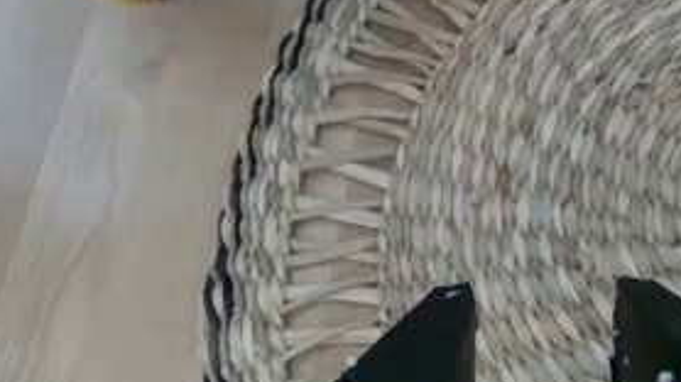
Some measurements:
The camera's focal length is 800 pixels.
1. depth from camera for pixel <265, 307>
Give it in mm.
270 millimeters
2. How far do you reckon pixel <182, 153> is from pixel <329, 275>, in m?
0.086 meters
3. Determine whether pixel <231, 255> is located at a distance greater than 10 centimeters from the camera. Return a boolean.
true
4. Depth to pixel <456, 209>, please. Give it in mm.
251 millimeters
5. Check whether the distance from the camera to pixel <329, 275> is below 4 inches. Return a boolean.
false
